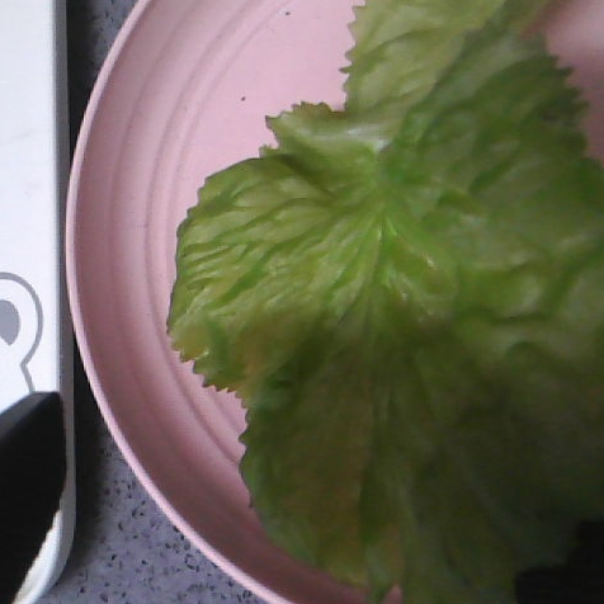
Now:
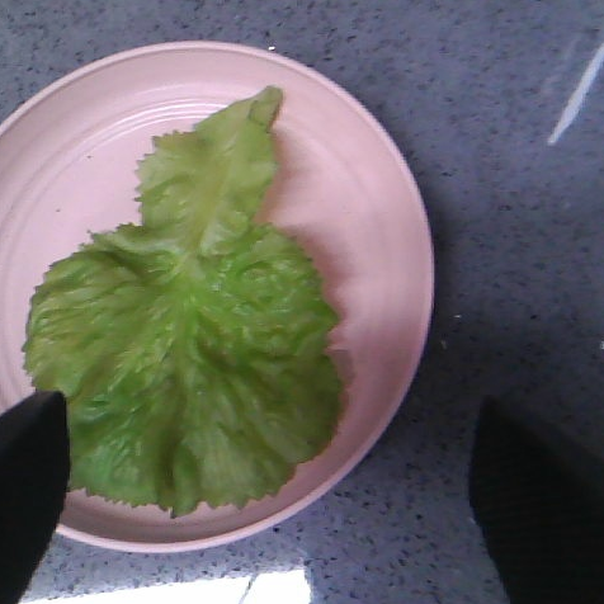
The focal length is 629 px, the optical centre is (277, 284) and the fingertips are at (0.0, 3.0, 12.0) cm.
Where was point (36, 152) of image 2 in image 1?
[213, 8]
